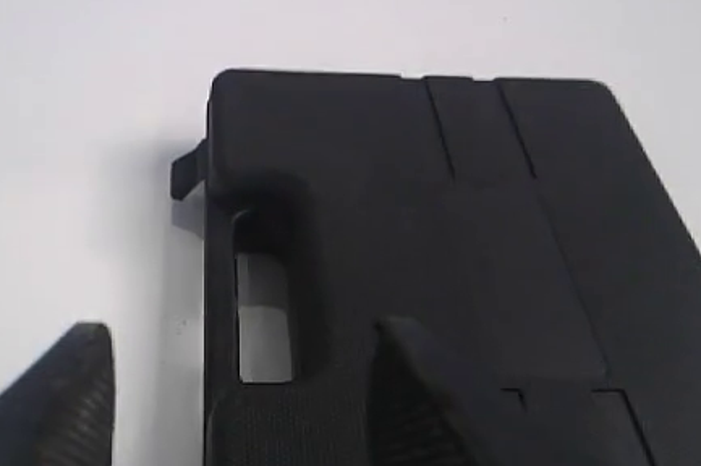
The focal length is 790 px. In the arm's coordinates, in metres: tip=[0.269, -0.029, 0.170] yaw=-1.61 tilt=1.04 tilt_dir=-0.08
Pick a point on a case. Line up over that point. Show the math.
Case: pixel (481, 249)
Going straight down, the gripper lands: below the picture
Error right in the picture ≈ 0.115 m
Error up in the picture ≈ 0.145 m
Picture right, in the arm's axes = (cos(yaw), sin(yaw)) = (cos(-1.61), sin(-1.61)) = (-0.039, -0.999)
Picture up, in the arm's axes = (-sin(yaw), cos(yaw)) = (0.999, -0.039)
Move = error right · picture right + error up · picture up = 0.115 · (-0.039, -0.999) + 0.145 · (0.999, -0.039) = (0.140, -0.121) m
Goal = tip + move = (0.269, -0.029) + (0.140, -0.121) = (0.409, -0.150) m
Length of the move = √(0.140² + (-0.121)²) = 0.185 m
Already lined up (within 0.02 m)? 0.185 ≥ 0.02, so no
